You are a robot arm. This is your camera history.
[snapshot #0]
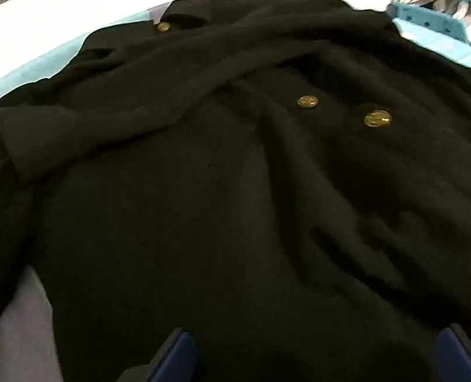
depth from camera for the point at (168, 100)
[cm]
25.8 cm

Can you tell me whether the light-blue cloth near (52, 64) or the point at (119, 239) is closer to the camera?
The point at (119, 239)

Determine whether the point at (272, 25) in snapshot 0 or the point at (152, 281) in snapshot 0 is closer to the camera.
The point at (152, 281) in snapshot 0

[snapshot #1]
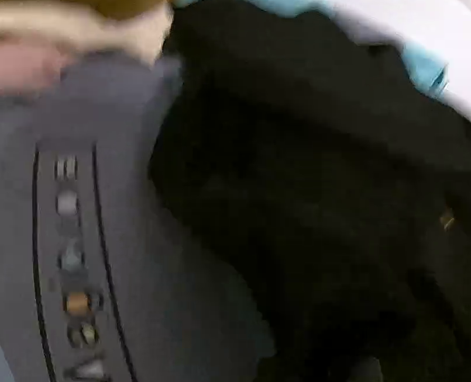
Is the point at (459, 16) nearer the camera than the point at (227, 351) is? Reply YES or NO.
NO

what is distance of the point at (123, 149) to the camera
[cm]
20.1 cm

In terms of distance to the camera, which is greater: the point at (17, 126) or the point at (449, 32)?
The point at (449, 32)

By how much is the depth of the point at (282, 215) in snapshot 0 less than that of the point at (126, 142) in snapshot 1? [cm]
3.0 cm

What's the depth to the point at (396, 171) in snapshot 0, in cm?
16.2 cm

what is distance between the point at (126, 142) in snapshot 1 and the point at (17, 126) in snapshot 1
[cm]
6.9 cm

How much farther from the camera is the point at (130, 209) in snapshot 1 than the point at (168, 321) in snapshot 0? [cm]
3.6 cm

